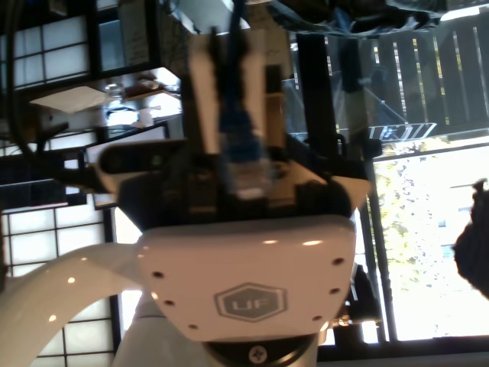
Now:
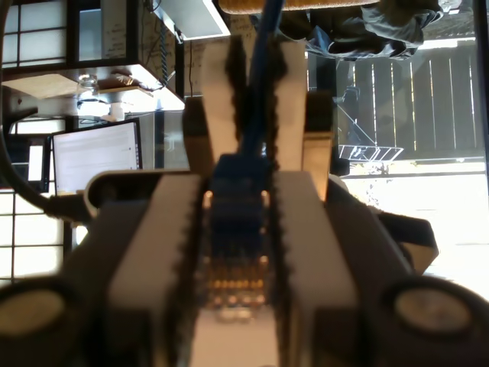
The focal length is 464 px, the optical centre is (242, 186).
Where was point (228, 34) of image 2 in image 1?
[248, 27]
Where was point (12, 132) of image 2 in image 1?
[46, 149]
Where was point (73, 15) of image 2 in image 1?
[93, 29]
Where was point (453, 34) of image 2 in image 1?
[475, 1]
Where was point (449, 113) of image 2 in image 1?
[480, 83]
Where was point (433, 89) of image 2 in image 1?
[460, 60]
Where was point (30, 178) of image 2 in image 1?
[67, 191]
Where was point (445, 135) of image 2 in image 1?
[478, 106]
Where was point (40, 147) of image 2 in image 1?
[75, 160]
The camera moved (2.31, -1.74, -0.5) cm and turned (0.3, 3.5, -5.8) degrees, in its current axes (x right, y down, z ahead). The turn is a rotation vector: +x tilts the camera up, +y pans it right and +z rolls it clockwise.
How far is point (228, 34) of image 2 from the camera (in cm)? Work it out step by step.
In image 1: (248, 27)
Lens distortion: small
With the camera's turn undone = (248, 27) rotated by (-0.3, -3.5, 5.8) degrees = (236, 30)
Disparity in x = 236 − 228 = 8 px, too small to triangulate
Depth by eye ≈ 193.4 cm
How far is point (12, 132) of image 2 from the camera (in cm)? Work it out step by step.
In image 1: (46, 149)
Lens distortion: small
With the camera's turn undone = (46, 149) rotated by (-0.3, -3.5, 5.8) degrees = (17, 129)
Disparity in x = 17 − 12 = 5 px, too small to triangulate
Depth by eye ≈ 232.1 cm
